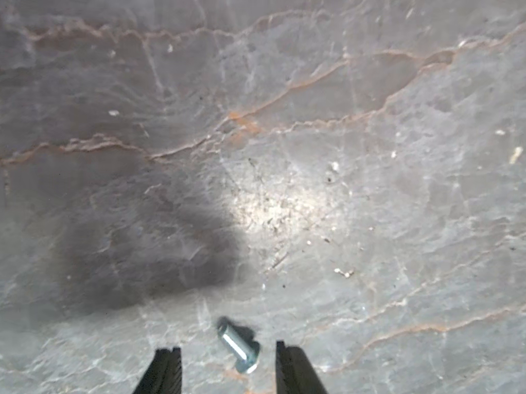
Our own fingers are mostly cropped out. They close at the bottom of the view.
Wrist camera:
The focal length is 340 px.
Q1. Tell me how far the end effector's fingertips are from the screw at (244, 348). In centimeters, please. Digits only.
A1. 3.0

